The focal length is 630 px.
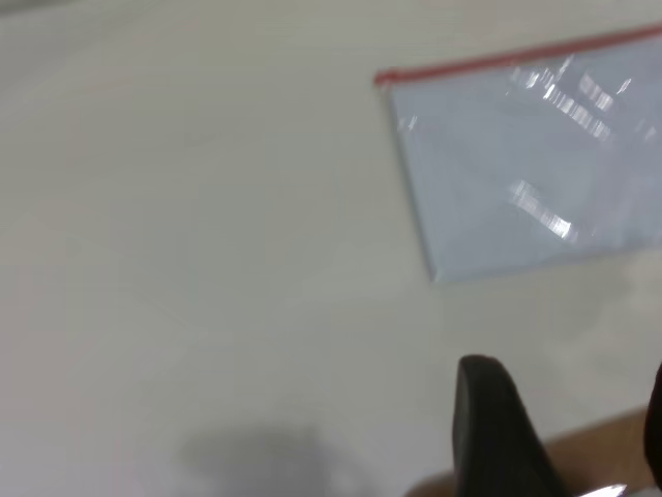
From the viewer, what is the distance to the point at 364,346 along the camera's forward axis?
1.543 ft

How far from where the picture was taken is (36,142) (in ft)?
1.610

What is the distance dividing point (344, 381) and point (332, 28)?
0.287m

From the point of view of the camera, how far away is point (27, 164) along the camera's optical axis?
48.6 cm

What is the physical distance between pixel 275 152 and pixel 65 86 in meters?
0.173

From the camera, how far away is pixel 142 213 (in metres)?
0.483

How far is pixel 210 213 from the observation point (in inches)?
19.09

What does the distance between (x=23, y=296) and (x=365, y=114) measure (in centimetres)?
29.3

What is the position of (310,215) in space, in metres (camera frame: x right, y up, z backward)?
(-0.021, 0.031, -0.488)

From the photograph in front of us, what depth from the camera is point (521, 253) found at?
485mm

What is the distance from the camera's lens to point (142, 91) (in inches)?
19.89

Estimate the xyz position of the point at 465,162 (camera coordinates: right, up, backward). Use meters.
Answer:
(0.100, 0.074, -0.496)

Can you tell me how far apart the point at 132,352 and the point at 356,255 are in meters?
0.179

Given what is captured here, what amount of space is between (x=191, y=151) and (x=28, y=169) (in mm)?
122

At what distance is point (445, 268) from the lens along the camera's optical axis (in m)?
0.477

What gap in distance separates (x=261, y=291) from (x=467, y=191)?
17.6 cm

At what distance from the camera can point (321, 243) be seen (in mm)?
484

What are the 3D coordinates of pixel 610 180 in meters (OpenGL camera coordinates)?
(0.216, 0.060, -0.506)
